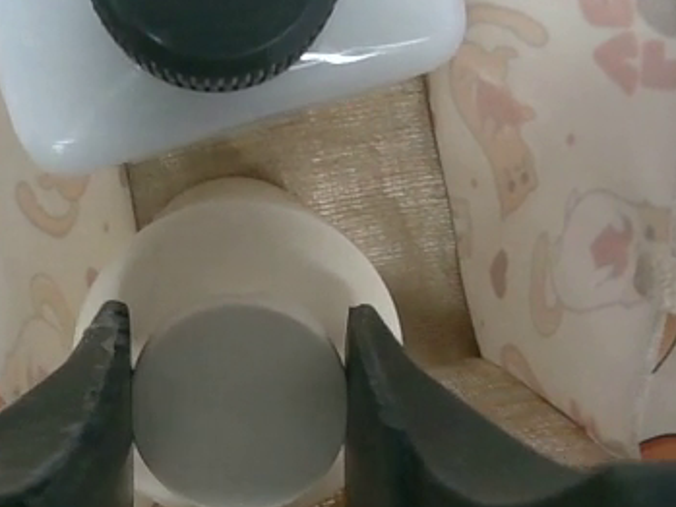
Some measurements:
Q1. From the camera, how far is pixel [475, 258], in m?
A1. About 0.270 m

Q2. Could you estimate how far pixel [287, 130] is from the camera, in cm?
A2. About 27.3 cm

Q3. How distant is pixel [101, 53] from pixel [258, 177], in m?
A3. About 0.164 m

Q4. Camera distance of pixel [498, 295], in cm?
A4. About 25.3 cm

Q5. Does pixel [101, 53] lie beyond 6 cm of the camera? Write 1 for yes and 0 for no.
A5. 1

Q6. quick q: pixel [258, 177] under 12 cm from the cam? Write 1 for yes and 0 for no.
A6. 0

